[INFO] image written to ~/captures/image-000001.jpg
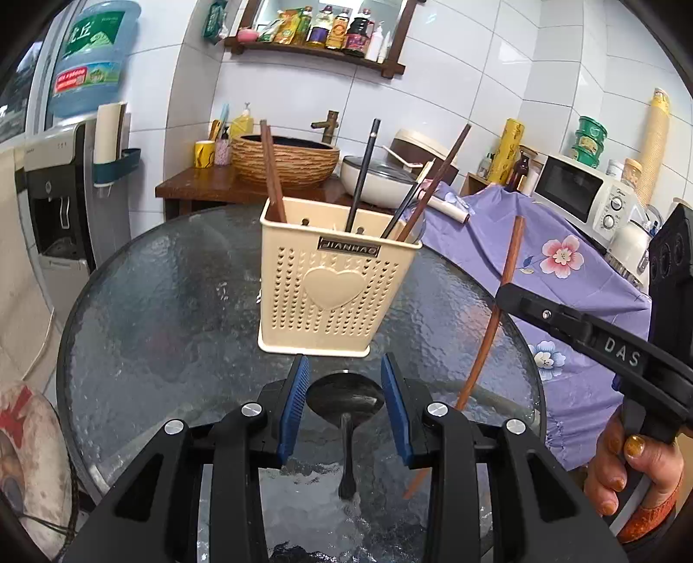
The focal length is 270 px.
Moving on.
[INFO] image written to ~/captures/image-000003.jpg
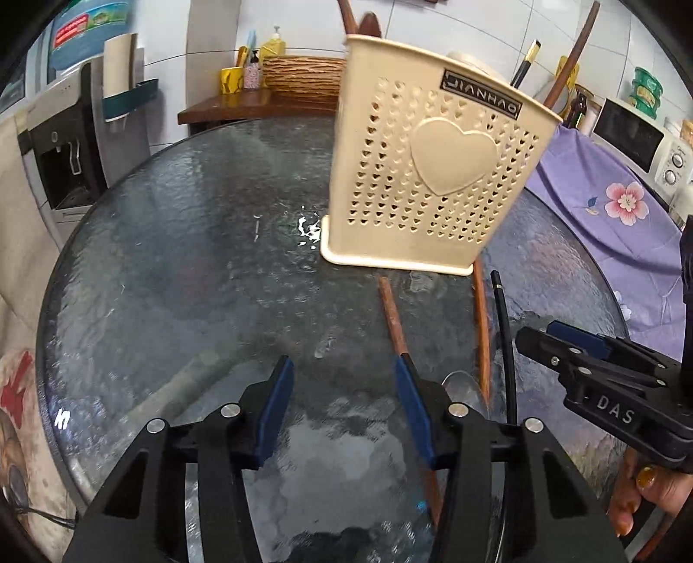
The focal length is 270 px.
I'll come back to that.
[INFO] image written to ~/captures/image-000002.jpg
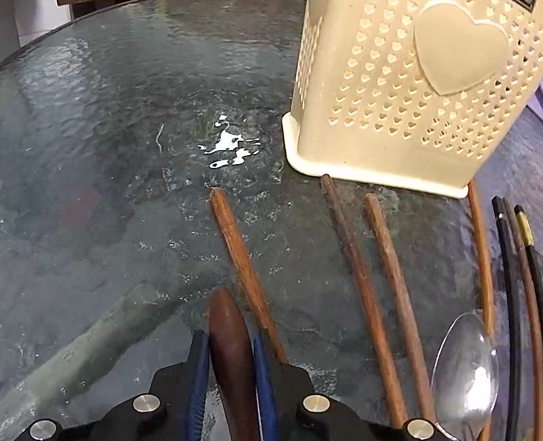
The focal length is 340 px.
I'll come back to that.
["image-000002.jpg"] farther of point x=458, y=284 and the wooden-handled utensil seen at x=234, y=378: point x=458, y=284
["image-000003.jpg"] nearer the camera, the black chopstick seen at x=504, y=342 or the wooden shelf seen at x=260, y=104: the black chopstick
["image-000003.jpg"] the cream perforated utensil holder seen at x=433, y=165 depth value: 13.7cm
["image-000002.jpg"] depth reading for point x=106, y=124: 20.7cm
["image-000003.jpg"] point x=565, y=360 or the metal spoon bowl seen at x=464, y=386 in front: point x=565, y=360
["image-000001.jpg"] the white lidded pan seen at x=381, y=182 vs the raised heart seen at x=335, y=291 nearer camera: the raised heart
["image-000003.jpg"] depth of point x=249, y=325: 15.7cm
